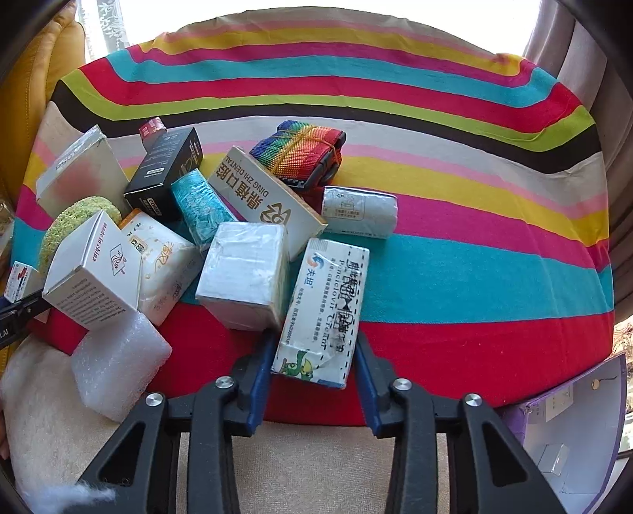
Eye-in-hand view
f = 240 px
> Point (324, 388) vs point (423, 411): is the first one farther from the camera? Reply YES or NO.
YES
> Depth-wise, point (359, 352) or point (387, 142): which comes first?
Point (359, 352).
> How far off is point (387, 142) from point (402, 346)? In centimetres, please.
That's roughly 20.4 centimeters.
> depth from camera for point (348, 337)
In centimetres, please.
I'd estimate 10.3 centimeters.
> Give the depth of point (175, 258) relative to the camera. In centimetres, please.
The depth is 12.1 centimeters.
> how far away is point (402, 346) from the camera in this shot
In centimetres, please.
About 12.7 centimeters.
> What's the as-the-crow-flies distance from point (359, 352) to point (348, 337)? In centimetres, please.
Looks like 0.8 centimeters.
